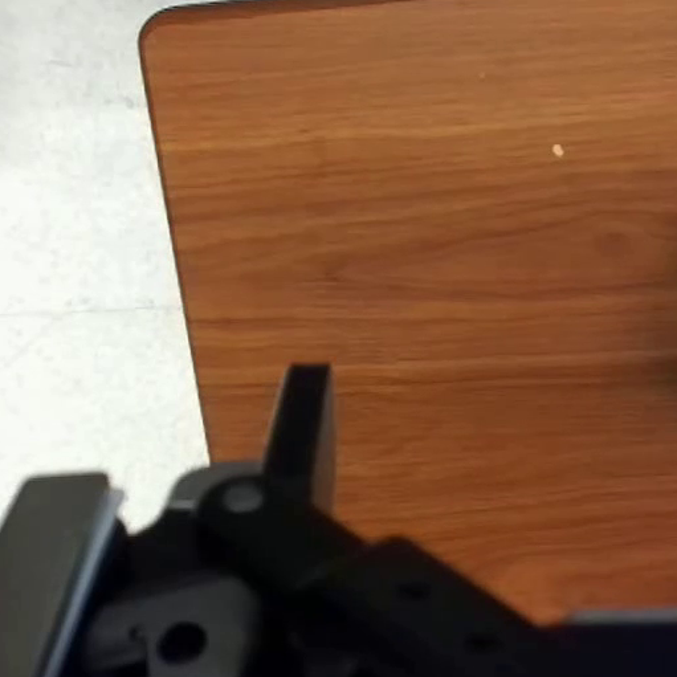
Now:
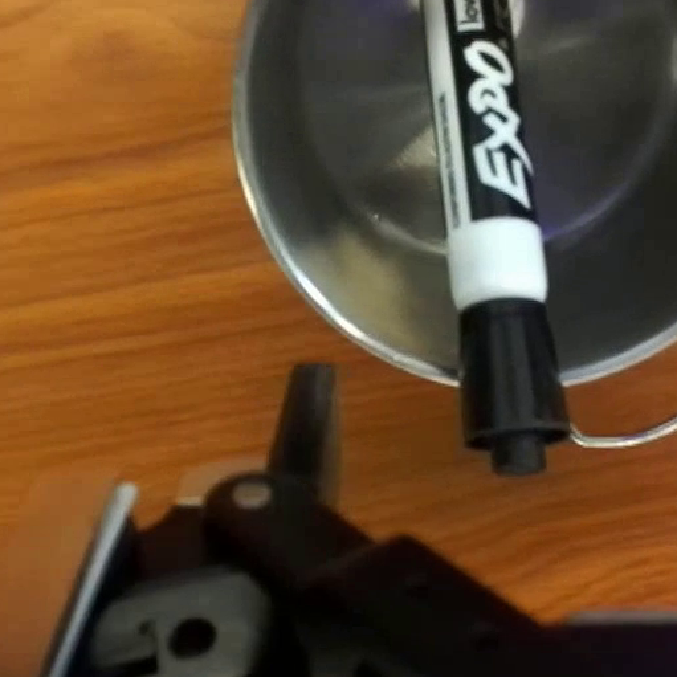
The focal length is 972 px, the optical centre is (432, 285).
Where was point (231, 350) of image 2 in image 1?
[637, 390]
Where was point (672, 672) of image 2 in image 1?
on the gripper
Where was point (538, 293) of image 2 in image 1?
out of view
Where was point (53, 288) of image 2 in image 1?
[555, 349]
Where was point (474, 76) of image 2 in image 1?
out of view
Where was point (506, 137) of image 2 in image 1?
out of view
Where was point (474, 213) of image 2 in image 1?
out of view
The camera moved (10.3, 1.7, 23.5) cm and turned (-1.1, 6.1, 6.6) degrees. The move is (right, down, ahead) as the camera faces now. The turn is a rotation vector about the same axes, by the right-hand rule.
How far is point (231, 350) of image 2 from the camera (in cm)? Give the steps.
Same point in image 1: (637, 390)
Lens distortion: small
Without the rotation = (637, 390) rotated by (1.1, -6.1, -6.6) degrees = (540, 352)
Disparity in x = 540 − 231 = 309 px
Pixels from centre = 540 − 432 = 108 px
Depth = (focal length × move right − pixels from centre × move ahead) / disparity = (972 × 10.3 − 108 × 23.5) / 309 = (10011.6 − 2538) / 309 = 7473.6 / 309 = 24.2 cm
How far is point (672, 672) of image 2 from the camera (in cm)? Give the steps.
Same point in image 1: it moves with the camera, so can't triangulate
Depth ≈ 8.4 cm
